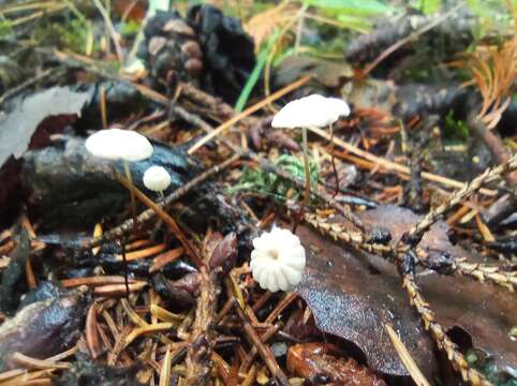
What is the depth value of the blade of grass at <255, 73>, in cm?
19.7 cm.
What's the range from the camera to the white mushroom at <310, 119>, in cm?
Around 13.1 cm.
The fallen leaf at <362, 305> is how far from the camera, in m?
Roughly 0.131 m.
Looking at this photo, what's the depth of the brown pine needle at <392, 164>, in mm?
Roughly 173 mm from the viewpoint.
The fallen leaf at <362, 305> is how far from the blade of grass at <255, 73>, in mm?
Estimated: 88 mm.
